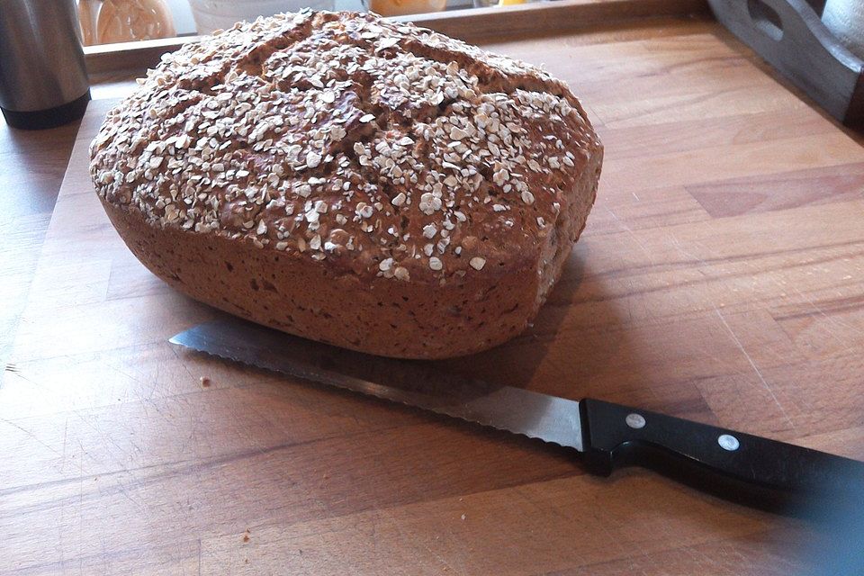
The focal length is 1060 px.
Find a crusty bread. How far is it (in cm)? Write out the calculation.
Position in the image: (354, 181)
Opposite edges: (91, 152), (588, 210)
Size in pixels = sqrt((588 - 91)**2 + (210 - 152)**2) = 500 px
Real size ~ 23.5 cm
Depth = focal length * real size / size in pixels = 1060 * 23.5 / 500 = 49.8 cm
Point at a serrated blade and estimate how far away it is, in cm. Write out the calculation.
Position in the image: (392, 380)
Opposite edges: (173, 337), (580, 427)
Size in pixels = sqrt((580 - 173)**2 + (427 - 337)**2) = 417 px
Real size ~ 19.7 cm
Depth = focal length * real size / size in pixels = 1060 * 19.7 / 417 = 50.1 cm
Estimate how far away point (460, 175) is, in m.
0.482
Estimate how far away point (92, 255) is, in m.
0.581
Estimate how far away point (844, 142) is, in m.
0.655
